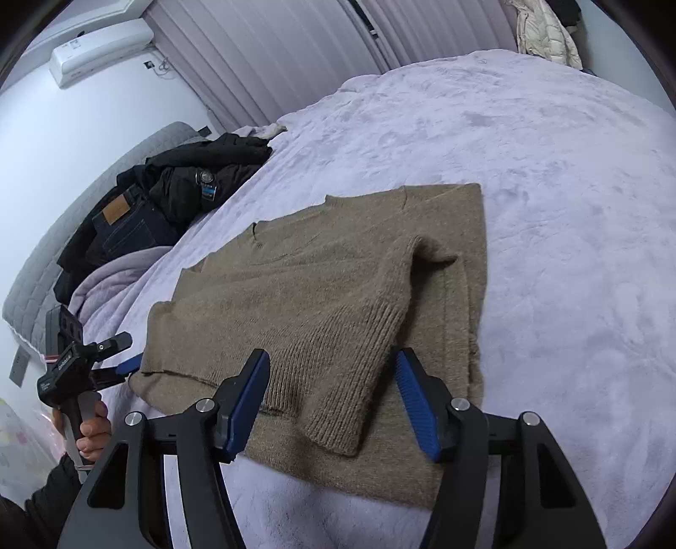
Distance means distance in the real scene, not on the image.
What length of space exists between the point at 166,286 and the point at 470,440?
0.567 metres

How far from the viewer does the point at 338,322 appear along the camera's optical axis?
0.460 ft

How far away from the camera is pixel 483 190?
7.71 inches

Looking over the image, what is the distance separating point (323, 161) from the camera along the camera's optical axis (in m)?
0.423

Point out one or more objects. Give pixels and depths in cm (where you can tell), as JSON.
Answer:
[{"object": "sweater", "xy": [338, 287], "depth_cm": 18.6}, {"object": "grey headboard", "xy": [54, 237]}]

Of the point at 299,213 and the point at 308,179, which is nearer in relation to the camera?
the point at 299,213

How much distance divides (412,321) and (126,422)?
0.462 ft

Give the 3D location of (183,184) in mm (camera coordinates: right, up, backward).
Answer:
(-391, 273, -572)

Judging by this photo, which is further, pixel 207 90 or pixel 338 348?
pixel 207 90

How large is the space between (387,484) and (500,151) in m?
0.310

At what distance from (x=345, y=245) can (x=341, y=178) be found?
172 millimetres

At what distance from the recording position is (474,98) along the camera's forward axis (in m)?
0.323

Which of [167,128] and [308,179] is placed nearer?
[308,179]

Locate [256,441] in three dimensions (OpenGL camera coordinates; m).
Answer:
(-0.048, -0.100, -0.142)

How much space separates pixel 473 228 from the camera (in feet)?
0.551

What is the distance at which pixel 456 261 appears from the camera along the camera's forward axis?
14.7 cm

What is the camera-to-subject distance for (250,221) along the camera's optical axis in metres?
0.423

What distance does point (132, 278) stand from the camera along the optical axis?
600mm
